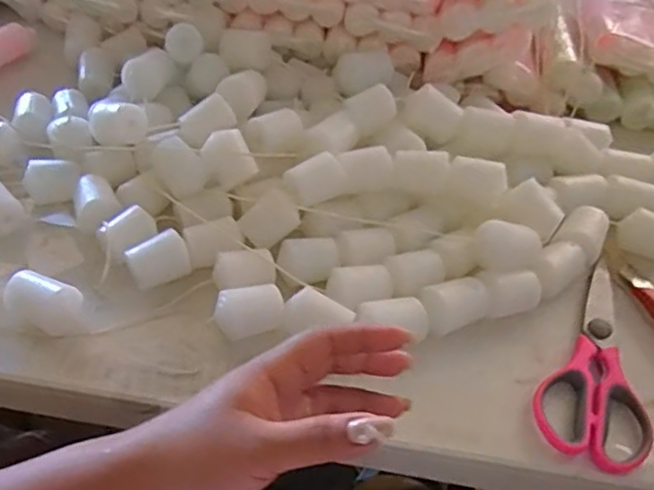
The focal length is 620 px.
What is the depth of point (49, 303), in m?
0.440
